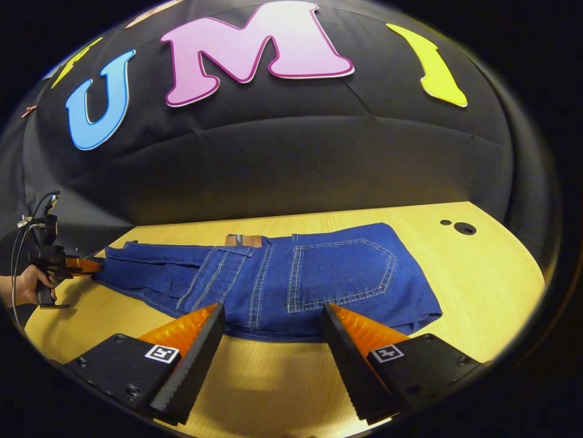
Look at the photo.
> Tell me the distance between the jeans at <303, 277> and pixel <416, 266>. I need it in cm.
approximately 15.7 cm
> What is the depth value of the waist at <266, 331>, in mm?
approximately 178 mm
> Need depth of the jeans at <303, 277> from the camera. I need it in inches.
approximately 9.3 in
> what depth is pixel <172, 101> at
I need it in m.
approximately 0.281 m
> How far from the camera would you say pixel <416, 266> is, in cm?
approximately 21.6 cm
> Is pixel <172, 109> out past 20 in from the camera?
no
